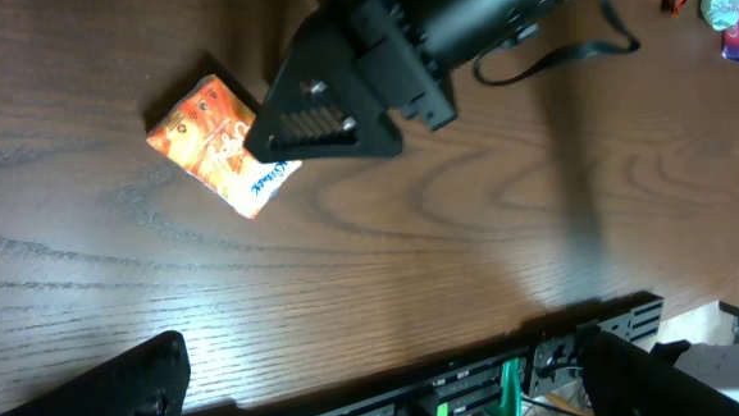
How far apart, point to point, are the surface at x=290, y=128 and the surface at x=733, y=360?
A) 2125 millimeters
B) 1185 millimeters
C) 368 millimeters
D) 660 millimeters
C) 368 millimeters
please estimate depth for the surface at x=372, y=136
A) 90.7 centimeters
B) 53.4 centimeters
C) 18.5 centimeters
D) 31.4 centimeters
C) 18.5 centimeters
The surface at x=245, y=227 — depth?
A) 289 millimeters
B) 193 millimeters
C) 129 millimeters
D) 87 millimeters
A) 289 millimeters
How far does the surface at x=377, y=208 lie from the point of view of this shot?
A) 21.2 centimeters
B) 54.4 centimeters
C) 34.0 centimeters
C) 34.0 centimeters
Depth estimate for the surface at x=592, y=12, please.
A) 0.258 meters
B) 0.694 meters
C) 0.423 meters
C) 0.423 meters
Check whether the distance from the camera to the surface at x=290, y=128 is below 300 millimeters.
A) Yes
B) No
A) Yes
